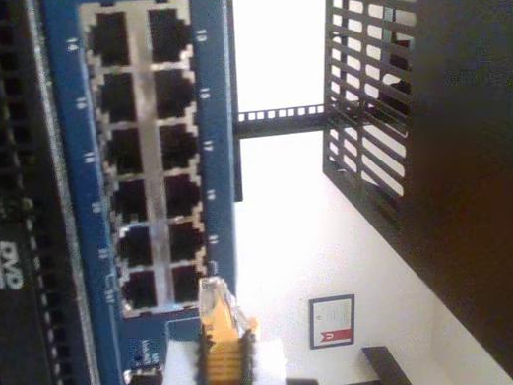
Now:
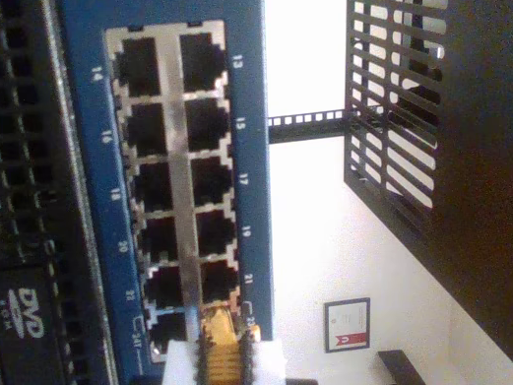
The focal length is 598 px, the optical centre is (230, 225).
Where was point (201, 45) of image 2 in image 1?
[168, 20]
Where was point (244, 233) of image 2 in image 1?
[209, 196]
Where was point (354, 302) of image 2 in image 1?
[339, 299]
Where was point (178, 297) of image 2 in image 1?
[148, 256]
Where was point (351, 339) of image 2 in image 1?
[335, 335]
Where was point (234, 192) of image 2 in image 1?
[200, 158]
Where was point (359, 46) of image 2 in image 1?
[338, 40]
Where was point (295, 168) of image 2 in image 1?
[282, 165]
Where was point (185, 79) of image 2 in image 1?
[153, 51]
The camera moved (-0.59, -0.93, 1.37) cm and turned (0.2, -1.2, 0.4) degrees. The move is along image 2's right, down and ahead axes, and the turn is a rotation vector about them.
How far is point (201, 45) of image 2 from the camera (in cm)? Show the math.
Match in image 1: (168, 20)
Lens distortion: small
With the camera's turn undone = (168, 20) rotated by (-0.2, 1.2, -0.4) degrees = (179, 23)
Parallax in x = 179 - 201 = -22 px
Pixels from centre = 179 - 230 = -51 px
Depth = (focal length · move right - pixels from centre · move ahead) / parallax = (598 · (-0.59) - (-51) · 1.37) / (-22) = (-352.82 - (-69.87)) / (-22) = -282.95 / (-22) = 12.9 cm
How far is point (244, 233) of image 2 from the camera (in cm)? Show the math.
Match in image 1: (209, 196)
Lens distortion: small
With the camera's turn undone = (209, 196) rotated by (-0.2, 1.2, -0.4) degrees = (221, 198)
Parallax in y = 198 - 233 = -35 px
Pixels from centre = 198 - 225 = -27 px
Depth = (focal length · move down - pixels from centre · move ahead) / parallax = (598 · (-0.93) - (-27) · 1.37) / (-35) = (-556.14 - (-36.99)) / (-35) = -519.15 / (-35) = 14.8 cm
